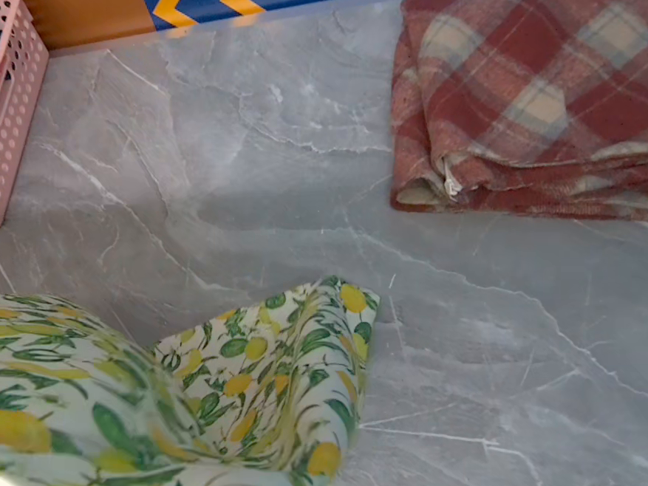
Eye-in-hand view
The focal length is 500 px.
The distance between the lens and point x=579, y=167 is 411 mm.
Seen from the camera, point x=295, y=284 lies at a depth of 418 mm.
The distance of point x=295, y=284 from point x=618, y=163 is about 239 mm.
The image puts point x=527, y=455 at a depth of 355 mm.
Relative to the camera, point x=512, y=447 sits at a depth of 357 mm.
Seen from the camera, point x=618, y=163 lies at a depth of 409 mm.
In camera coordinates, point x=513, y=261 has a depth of 417 mm.
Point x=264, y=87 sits 519 mm from the camera.
